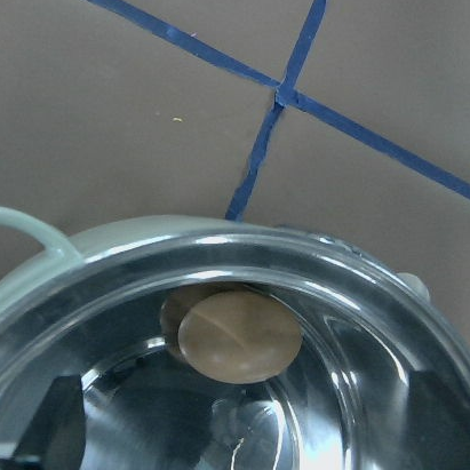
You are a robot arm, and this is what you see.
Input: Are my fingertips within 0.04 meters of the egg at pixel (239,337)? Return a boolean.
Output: False
